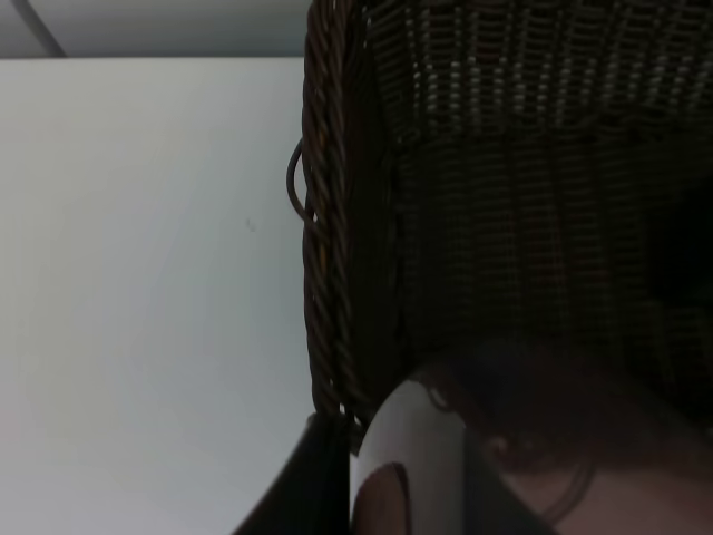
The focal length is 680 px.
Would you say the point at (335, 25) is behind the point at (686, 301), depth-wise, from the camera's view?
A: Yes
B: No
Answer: B
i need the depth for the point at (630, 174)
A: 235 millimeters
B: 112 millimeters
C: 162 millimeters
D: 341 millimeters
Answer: D
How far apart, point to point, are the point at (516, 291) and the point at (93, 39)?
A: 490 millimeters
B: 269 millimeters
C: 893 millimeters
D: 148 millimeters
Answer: B
